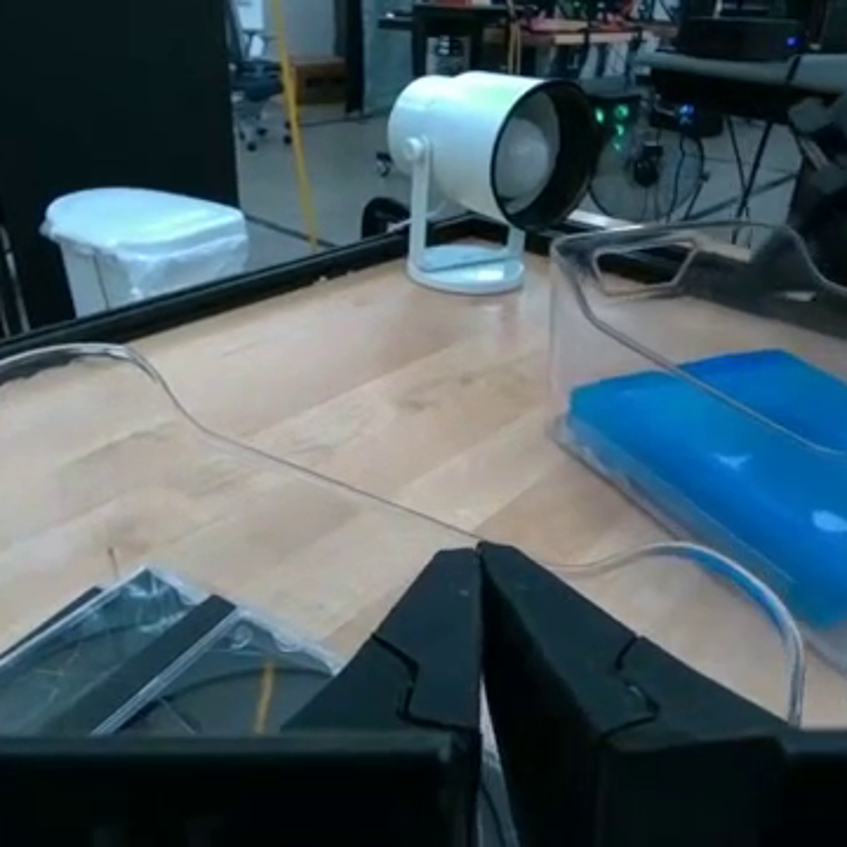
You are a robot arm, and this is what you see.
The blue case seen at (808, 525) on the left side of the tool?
No.
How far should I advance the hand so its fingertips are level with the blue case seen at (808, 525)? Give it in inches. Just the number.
8.0
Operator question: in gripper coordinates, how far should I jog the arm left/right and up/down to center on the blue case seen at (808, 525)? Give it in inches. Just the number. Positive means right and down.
6.6, 3.8
